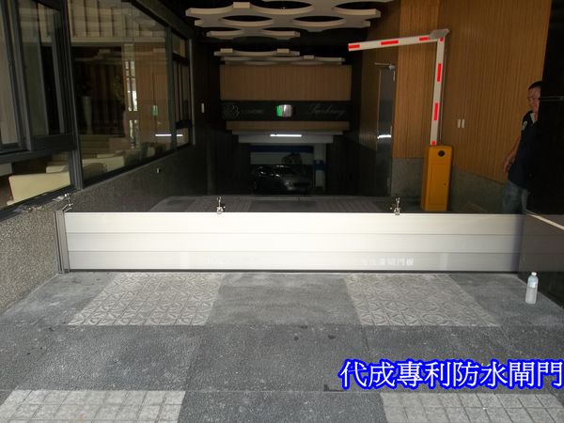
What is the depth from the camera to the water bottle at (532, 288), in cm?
341.5
